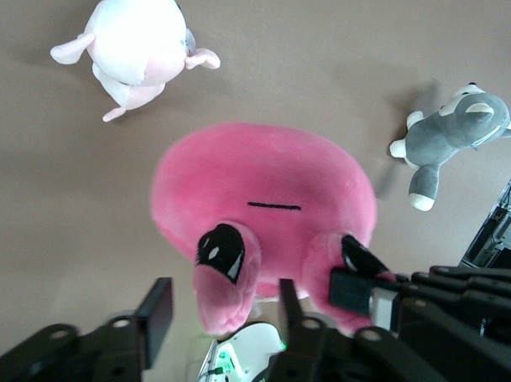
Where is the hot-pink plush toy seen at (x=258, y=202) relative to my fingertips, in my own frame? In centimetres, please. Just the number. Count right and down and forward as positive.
2.0, -4.2, 8.3
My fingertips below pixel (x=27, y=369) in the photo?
no
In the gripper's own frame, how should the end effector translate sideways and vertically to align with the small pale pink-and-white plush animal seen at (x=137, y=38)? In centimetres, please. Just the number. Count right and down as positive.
-9.3, -18.8
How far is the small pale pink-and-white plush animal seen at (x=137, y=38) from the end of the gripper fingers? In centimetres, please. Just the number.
26.3
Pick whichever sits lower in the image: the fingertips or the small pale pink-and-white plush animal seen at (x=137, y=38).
the fingertips
